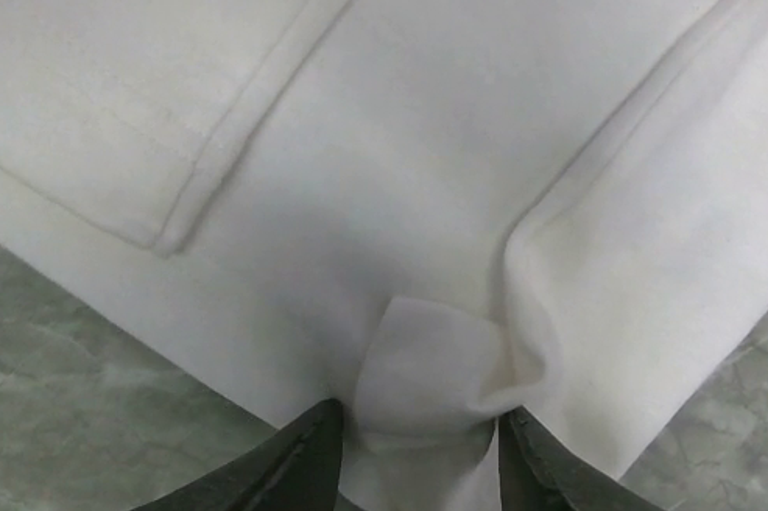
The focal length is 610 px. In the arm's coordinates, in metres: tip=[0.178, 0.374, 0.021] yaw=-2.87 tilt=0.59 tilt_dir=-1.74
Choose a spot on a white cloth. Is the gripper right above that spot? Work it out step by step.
White cloth: at (528, 187)
Going straight down, the gripper lands at: (414, 410)
Gap right in the picture ≈ 0.030 m
Gap up in the picture ≈ 0.052 m
Picture right, in the arm's axes = (cos(yaw), sin(yaw)) = (cos(-2.87), sin(-2.87)) = (-0.963, -0.268)
Picture up, in the arm's axes = (-sin(yaw), cos(yaw)) = (0.268, -0.963)
Move = gap right * picture right + gap up * picture up = 0.030 * (-0.963, -0.268) + 0.052 * (0.268, -0.963) = (-0.015, -0.058) m
Target = tip + move = (0.178, 0.374) + (-0.015, -0.058) = (0.163, 0.316) m
Distance to move = sqrt((-0.015)^2 + (-0.058)^2) = 0.060 m
Lined up (within 0.02 m)? 0.060 >= 0.02, so no
